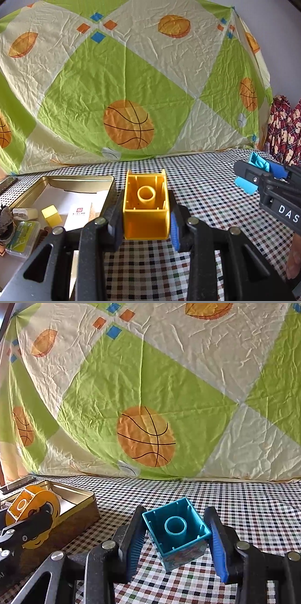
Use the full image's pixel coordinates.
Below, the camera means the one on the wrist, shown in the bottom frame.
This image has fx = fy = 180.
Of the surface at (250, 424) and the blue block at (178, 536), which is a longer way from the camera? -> surface at (250, 424)
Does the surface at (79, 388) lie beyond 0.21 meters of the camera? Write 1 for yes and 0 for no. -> 1
